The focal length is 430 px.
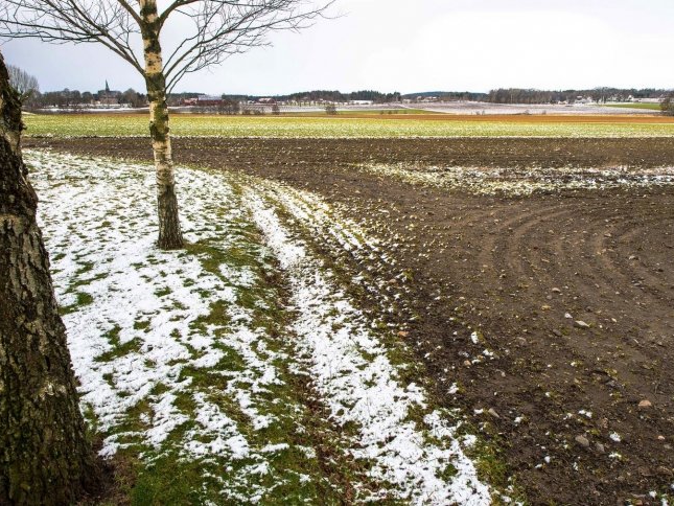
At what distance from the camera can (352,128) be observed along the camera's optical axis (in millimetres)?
44878

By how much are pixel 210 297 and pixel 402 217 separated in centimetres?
689

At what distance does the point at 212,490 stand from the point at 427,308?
4600mm

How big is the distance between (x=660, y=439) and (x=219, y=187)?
1508 cm

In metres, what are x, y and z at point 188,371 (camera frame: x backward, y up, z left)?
(-5.42, -1.49, 1.86)

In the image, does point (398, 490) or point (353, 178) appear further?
point (353, 178)

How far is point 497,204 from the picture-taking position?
14293mm

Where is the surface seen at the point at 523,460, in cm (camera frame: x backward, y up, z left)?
(-429, -211, -189)

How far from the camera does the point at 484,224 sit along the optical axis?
12.0 metres

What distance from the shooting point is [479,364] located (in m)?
5.84

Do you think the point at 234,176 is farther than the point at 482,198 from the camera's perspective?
Yes

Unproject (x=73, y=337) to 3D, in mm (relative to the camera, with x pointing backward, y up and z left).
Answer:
(-6041, -1171, 3660)

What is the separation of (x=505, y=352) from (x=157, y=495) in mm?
4655

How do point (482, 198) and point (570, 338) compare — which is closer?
point (570, 338)

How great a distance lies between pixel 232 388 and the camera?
17.0 ft

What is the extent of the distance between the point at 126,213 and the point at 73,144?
19760 mm

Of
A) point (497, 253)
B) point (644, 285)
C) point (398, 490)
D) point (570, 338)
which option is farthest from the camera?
point (497, 253)

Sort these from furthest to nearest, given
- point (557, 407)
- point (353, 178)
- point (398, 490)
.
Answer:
point (353, 178), point (557, 407), point (398, 490)

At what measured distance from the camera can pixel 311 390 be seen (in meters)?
5.41

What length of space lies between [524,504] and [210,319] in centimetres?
483

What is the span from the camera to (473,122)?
59956 millimetres

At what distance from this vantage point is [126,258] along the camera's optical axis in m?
8.85

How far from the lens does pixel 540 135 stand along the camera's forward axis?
132ft
